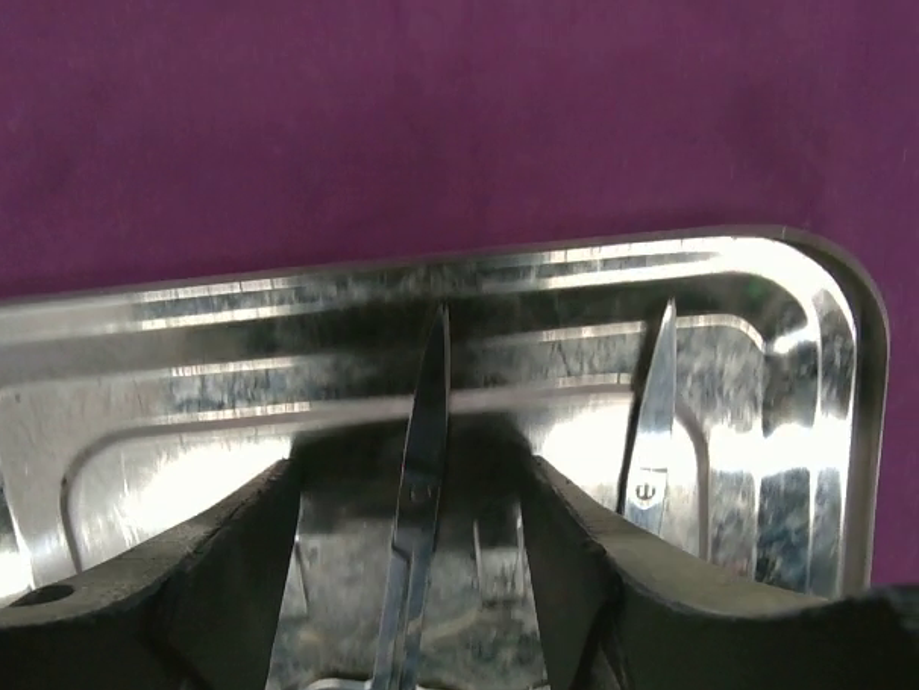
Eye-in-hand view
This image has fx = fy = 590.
1. Distance the end effector must still advance to draw even with the steel tray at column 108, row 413?
0.009 meters
2. What lateral offset separates the steel tray from the gripper's fingertips?
left: 0.075 meters
